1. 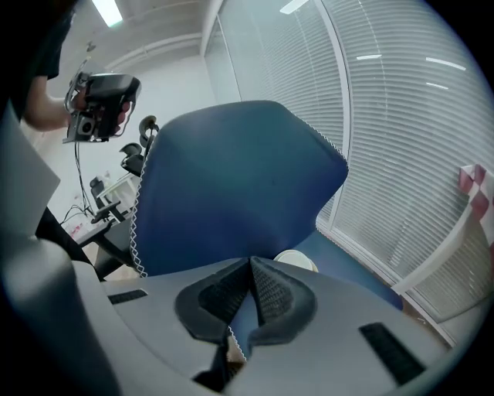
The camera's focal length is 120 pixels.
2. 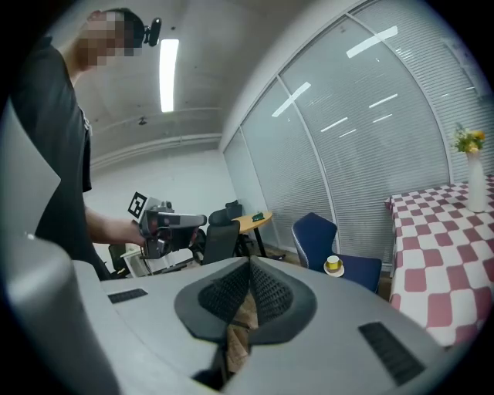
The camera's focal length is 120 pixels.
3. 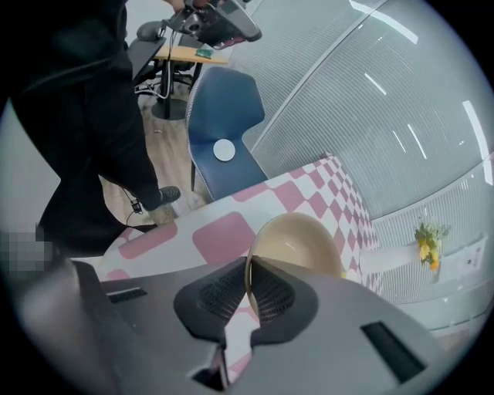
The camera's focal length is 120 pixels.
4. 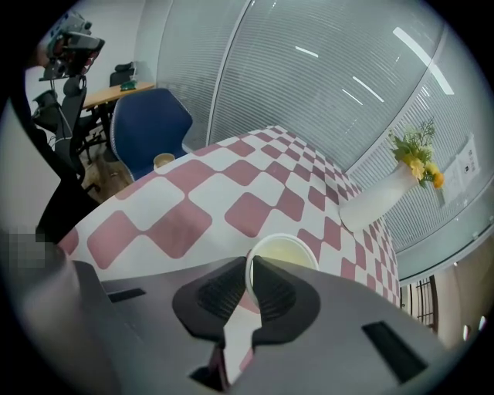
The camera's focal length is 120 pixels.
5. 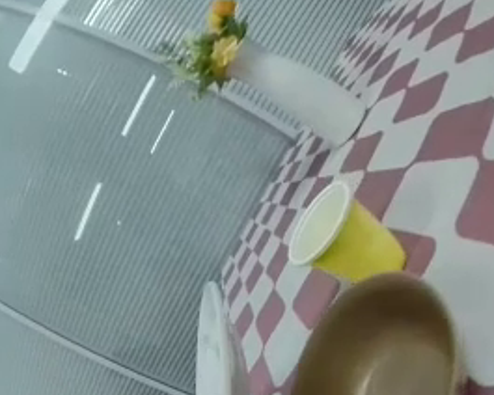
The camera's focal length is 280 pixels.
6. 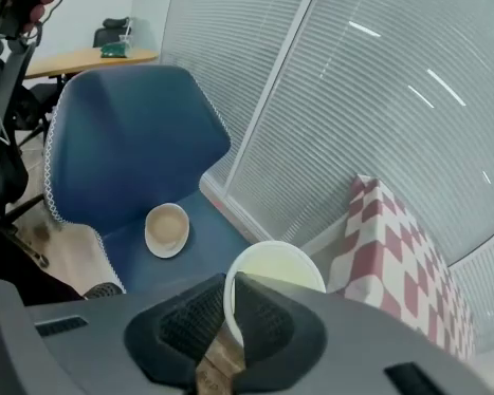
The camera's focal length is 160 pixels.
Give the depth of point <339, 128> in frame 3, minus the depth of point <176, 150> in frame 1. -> 447 mm
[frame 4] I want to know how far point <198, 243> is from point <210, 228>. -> 29 mm
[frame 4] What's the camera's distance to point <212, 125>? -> 951 mm
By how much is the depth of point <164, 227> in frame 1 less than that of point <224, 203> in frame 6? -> 1039 mm
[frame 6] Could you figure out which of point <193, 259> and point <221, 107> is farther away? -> point <221, 107>
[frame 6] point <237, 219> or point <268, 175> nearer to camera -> point <268, 175>
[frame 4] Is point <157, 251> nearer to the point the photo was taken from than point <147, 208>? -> yes
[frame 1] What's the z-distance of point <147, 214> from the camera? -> 139 mm
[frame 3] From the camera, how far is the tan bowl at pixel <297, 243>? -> 141 mm
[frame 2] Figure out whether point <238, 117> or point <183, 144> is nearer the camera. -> point <238, 117>
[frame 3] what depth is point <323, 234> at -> 131 mm
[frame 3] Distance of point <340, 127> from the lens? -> 595 mm
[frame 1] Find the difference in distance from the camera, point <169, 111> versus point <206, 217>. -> 1320 mm
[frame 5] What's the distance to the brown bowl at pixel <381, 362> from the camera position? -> 173 mm
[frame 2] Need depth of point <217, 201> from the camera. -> 2985 mm
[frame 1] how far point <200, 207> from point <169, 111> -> 2417 mm
